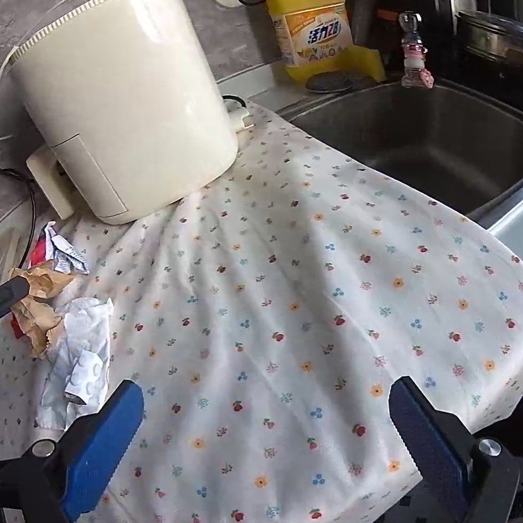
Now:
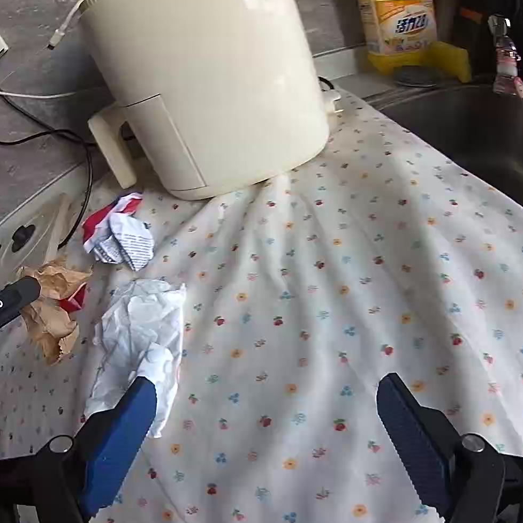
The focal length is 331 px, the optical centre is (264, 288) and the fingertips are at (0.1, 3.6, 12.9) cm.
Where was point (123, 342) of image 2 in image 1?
[63, 353]
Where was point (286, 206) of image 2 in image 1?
[196, 221]
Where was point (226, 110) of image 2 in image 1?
[137, 141]
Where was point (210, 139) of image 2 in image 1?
[125, 169]
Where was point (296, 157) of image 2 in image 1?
[206, 175]
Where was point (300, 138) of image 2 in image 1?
[209, 158]
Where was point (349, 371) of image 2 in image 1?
[244, 358]
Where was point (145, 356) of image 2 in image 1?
[78, 361]
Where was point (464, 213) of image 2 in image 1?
[354, 205]
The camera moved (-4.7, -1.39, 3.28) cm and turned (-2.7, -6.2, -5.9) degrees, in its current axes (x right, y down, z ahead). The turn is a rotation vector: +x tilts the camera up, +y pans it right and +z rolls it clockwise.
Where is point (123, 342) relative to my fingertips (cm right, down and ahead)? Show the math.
Match in image 1: (63, 353)
Lens distortion: too large to triangulate
Depth by eye: about 24.8 cm
Right of the camera: about -11.4 cm
Down from the camera: about 4.4 cm
From the fingertips = (right, down, depth) - fingertips = (-11.4, 4.4, 24.8) - (0.1, 3.6, 12.9) = (-11.5, 0.8, 11.9) cm
Would the fingertips close on that exact spot? no
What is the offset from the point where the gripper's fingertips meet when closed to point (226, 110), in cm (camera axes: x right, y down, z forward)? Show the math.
Match in image 1: (137, 141)
Lens distortion: too large to triangulate
Depth by eye: about 26.3 cm
Right of the camera: about -3.4 cm
Down from the camera: about -15.9 cm
From the fingertips = (right, down, depth) - fingertips = (-3.4, -15.9, 26.3) - (0.1, 3.6, 12.9) = (-3.5, -19.5, 13.4) cm
Would the fingertips close on that exact spot? no
